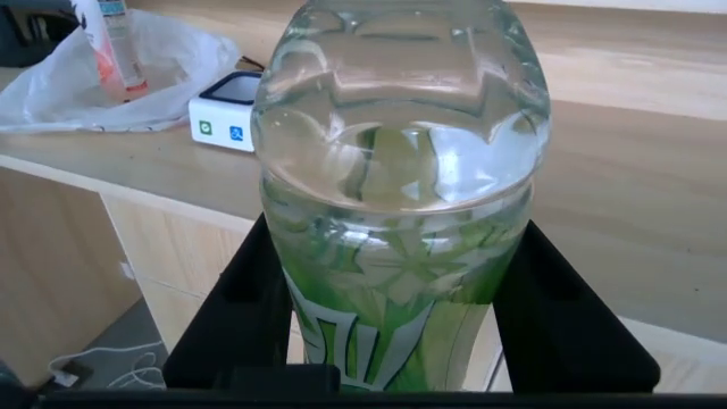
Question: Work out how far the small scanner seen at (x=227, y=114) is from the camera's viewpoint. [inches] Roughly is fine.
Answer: 17 in, roughly.

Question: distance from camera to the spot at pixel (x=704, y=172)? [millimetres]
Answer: The depth is 439 mm.

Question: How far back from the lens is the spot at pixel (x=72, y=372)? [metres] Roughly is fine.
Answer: I'd estimate 1.24 m.

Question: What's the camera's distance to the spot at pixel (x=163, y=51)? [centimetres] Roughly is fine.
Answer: Approximately 66 cm.

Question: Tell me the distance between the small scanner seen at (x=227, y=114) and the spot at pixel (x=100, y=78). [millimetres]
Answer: About 310 mm.

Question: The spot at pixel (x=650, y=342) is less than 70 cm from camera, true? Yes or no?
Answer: yes

